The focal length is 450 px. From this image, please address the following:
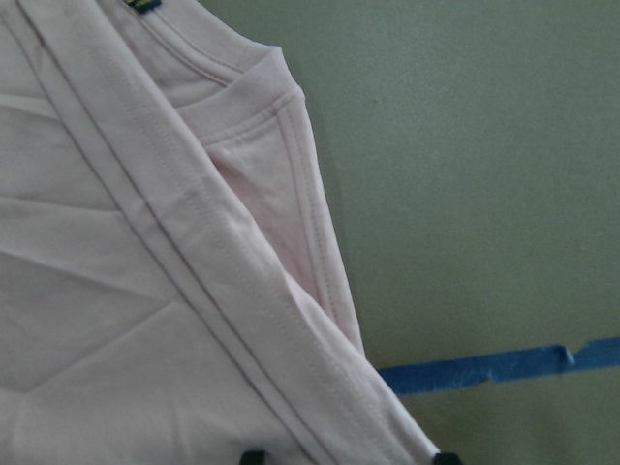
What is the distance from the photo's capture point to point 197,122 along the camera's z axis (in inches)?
7.15

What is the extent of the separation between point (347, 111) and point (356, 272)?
0.066m

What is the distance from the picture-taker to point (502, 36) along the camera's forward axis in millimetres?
191

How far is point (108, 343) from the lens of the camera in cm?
16.2

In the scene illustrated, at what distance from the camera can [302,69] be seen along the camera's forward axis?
7.38 inches

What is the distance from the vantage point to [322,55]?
18.9 cm

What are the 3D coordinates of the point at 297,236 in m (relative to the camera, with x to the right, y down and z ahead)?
(-0.005, 0.002, 0.171)

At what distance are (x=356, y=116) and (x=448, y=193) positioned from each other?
4.8 centimetres

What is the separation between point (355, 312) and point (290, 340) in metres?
0.026

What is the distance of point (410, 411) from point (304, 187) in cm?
9.0

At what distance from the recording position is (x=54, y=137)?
18.0cm

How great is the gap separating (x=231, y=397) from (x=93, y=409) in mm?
49

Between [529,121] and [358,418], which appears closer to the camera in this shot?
[358,418]

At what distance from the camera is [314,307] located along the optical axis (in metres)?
0.158

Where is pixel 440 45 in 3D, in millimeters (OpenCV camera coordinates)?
(55, -79, 190)

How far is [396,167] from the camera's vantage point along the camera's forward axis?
17.8 cm

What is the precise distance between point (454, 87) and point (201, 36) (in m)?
0.108

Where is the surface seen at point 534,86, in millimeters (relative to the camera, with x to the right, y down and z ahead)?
(92, -60, 186)

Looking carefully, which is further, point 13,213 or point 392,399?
point 13,213

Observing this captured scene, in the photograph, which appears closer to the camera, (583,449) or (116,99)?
(583,449)

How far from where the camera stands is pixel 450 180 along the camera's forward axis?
17.6cm
